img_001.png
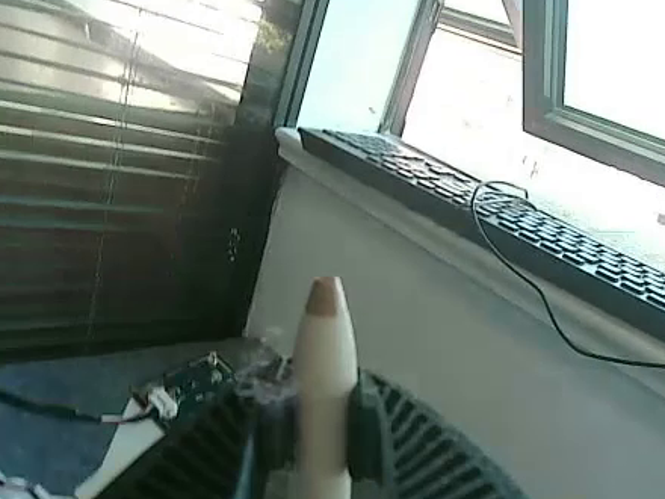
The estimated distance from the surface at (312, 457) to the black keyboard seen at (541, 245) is 455 mm.
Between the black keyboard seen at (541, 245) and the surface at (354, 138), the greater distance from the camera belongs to the surface at (354, 138).
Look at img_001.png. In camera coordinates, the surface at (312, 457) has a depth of 125 mm.
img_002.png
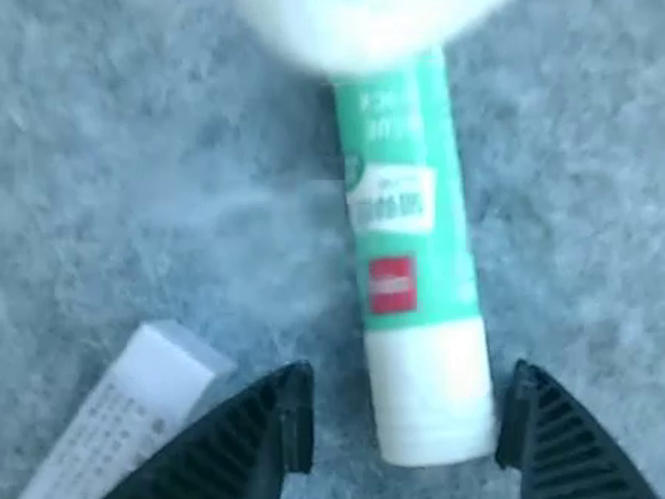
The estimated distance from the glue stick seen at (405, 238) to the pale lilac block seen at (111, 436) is 65 mm.
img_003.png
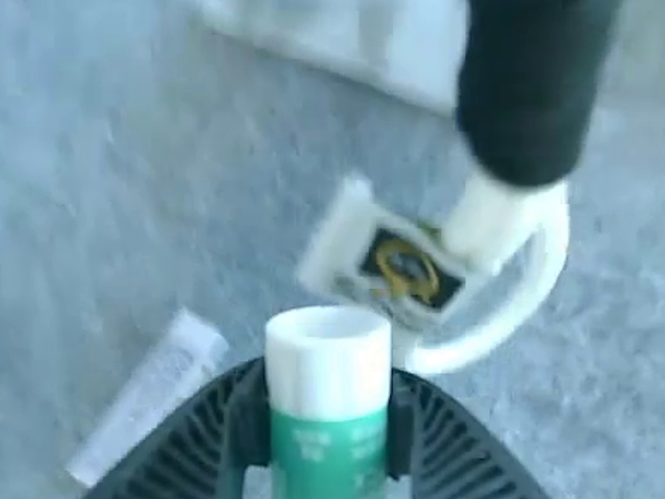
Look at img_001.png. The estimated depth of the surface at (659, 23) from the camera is 900 mm.
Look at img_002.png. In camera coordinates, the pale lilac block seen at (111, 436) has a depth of 128 mm.
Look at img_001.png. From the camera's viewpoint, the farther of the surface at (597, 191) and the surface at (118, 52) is the surface at (597, 191).
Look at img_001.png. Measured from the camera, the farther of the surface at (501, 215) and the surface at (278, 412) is the surface at (501, 215).
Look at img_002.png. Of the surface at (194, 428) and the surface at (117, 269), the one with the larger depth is the surface at (117, 269).
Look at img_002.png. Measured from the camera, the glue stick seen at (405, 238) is 126 mm away.
